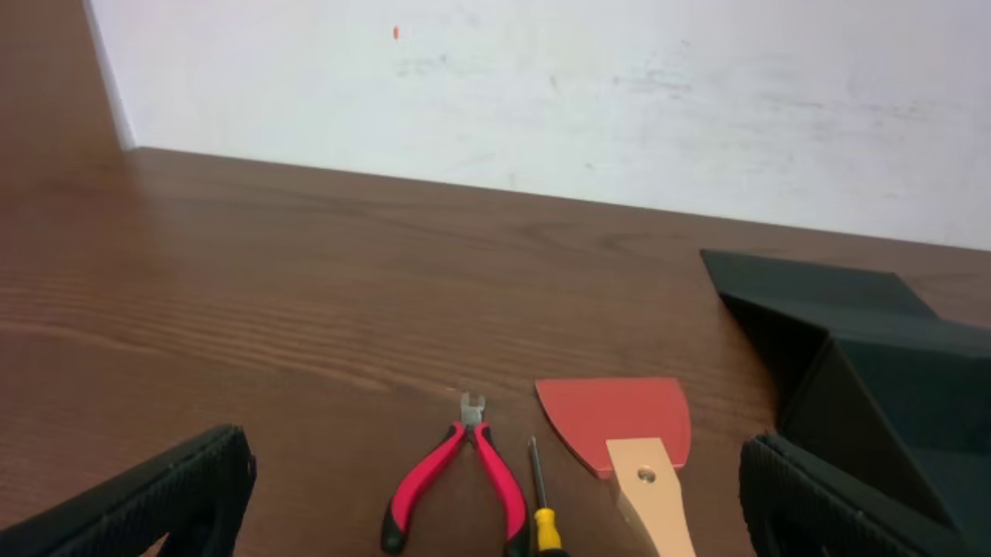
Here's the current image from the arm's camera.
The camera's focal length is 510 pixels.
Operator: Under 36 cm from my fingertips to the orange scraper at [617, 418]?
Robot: Yes
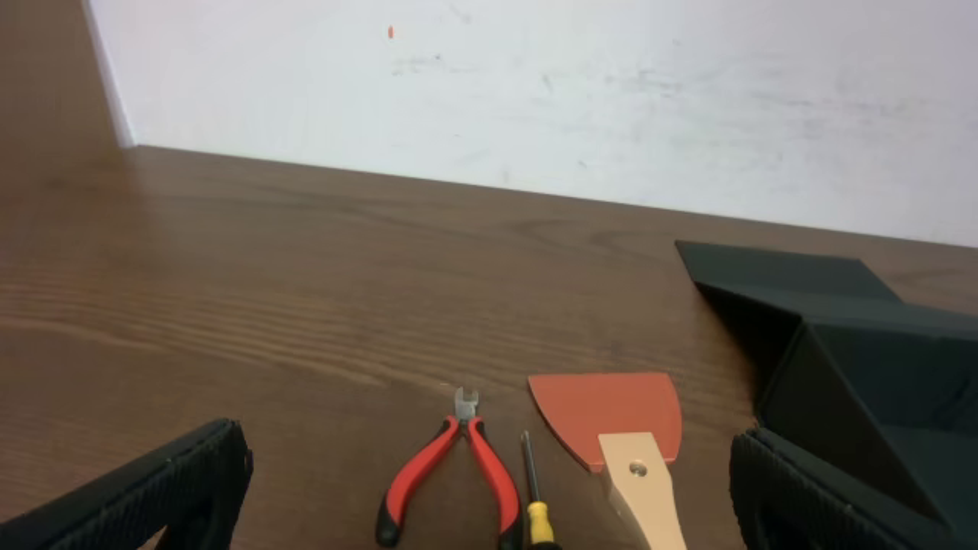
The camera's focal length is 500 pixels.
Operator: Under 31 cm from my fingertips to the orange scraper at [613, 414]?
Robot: Yes
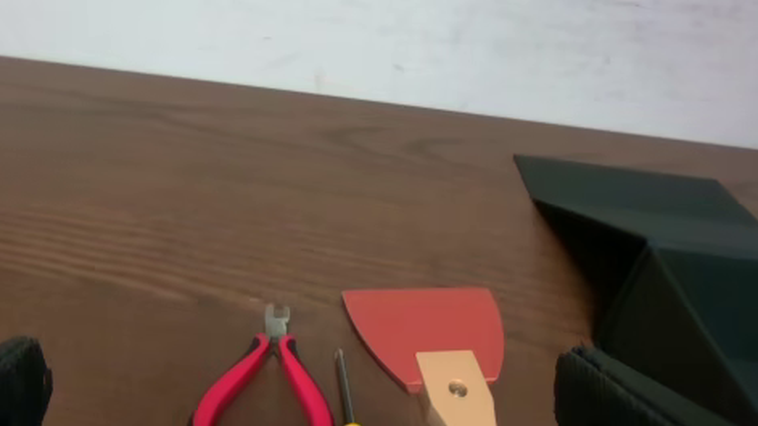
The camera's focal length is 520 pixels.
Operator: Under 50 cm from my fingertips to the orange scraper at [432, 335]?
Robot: Yes
